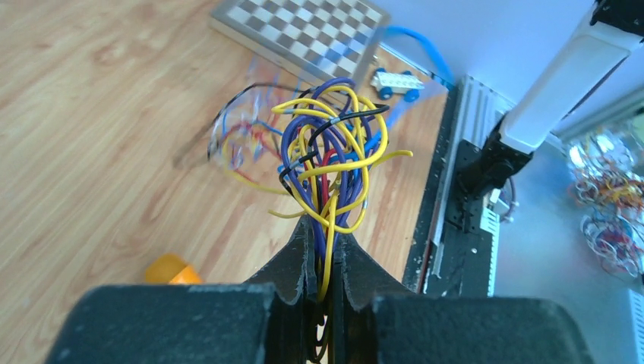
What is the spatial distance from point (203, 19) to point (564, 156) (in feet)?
2.81

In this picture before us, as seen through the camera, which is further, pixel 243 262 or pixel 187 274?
pixel 243 262

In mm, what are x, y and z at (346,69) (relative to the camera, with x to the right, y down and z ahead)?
(35, -218, 616)

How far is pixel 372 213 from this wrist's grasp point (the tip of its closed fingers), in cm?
39.6

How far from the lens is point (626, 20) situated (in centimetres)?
32.7

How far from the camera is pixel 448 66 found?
2.604 ft

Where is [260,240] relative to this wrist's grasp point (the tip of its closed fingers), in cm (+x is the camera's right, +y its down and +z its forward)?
(-9.2, 5.9, 30.3)

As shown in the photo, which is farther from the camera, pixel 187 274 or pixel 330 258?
pixel 187 274

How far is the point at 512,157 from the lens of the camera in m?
0.51

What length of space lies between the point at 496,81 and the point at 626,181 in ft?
1.15

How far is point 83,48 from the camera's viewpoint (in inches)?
18.61

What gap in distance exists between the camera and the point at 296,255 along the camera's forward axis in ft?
0.32

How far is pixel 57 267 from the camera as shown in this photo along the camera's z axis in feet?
1.18

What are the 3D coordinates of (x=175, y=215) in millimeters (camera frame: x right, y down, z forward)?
(-198, 40, 426)

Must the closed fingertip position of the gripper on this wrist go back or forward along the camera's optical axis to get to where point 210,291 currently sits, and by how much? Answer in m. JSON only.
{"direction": "back", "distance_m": 0.115}

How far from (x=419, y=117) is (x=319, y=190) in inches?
23.50

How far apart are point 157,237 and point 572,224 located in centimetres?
79.4

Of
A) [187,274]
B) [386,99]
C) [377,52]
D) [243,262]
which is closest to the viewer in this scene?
[187,274]

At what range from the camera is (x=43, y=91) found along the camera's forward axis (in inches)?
16.91

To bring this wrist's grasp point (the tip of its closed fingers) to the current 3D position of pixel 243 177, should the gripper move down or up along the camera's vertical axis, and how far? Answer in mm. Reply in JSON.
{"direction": "up", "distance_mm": 28}

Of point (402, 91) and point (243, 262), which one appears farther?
point (402, 91)

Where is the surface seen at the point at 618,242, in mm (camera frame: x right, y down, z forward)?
(589, 116, 658)

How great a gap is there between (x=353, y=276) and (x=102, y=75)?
0.54 meters

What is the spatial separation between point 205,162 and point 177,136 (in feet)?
0.18

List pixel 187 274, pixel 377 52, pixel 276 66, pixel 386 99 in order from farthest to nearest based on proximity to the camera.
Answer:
1. pixel 377 52
2. pixel 386 99
3. pixel 276 66
4. pixel 187 274

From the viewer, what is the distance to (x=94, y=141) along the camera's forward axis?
0.43 metres

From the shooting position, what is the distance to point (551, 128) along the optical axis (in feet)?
1.49
